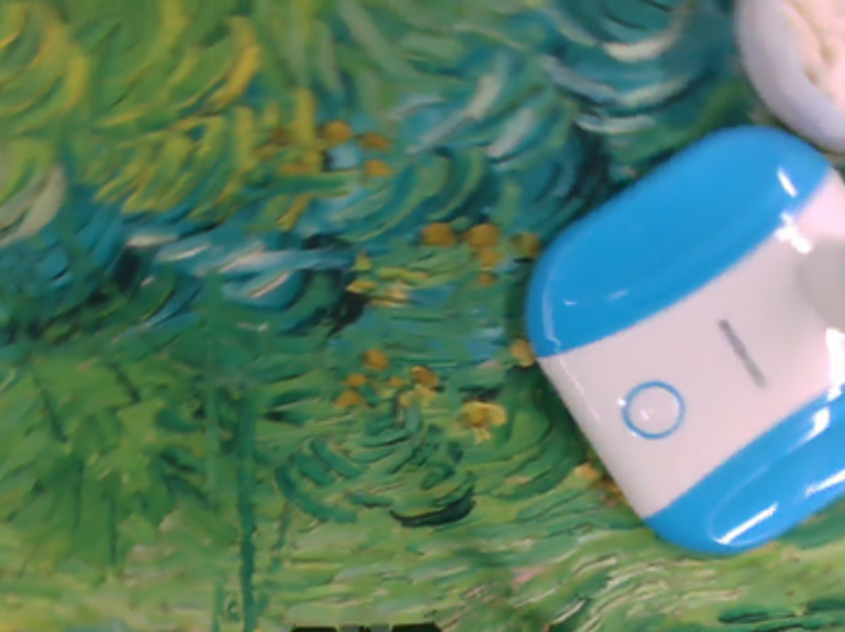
If I drew a straight line from the button at pixel (x=654, y=407) to the white bowl at pixel (x=801, y=105), how long would it be? Answer in millimetres. No need to be exact. Number only. Answer: 145
Would you mind estimating how wide the button is? Answer in millimetres. No need to be exact. Number only. Answer: 27
i need the depth for the white bowl
Answer in millimetres. No need to be exact. Number only. Answer: 420
